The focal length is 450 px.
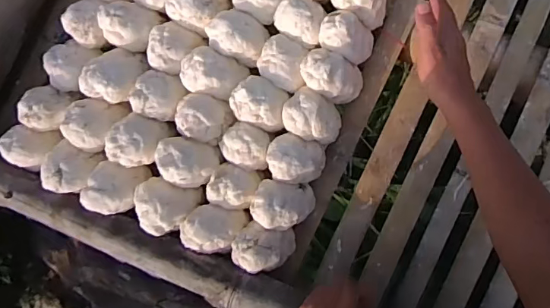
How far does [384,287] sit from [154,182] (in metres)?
0.361

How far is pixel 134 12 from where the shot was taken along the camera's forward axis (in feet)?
2.154

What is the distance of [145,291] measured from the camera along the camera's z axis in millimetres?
1421

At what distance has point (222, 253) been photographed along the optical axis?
63.9 cm

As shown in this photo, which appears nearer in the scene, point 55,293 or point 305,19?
point 305,19

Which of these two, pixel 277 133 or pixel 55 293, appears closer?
pixel 277 133

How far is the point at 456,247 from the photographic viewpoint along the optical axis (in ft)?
2.109

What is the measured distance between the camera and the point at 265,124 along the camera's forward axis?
2.085 ft

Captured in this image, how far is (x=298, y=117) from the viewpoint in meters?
0.609

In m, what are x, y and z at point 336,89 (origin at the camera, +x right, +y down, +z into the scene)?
(0.084, -0.089, 0.617)

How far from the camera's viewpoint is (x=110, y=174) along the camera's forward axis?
63.9 centimetres

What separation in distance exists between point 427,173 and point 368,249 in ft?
0.468

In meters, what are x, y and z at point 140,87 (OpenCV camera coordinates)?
(-0.187, -0.092, 0.640)

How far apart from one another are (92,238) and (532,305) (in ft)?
1.789

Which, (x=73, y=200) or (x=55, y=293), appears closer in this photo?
(x=73, y=200)

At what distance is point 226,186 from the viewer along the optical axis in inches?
24.51

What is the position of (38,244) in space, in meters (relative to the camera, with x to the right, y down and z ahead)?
(-0.734, 0.282, 1.452)

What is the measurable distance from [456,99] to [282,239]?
297 mm

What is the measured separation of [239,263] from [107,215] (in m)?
0.196

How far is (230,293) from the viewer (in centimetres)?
60.7

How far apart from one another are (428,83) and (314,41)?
0.186 metres
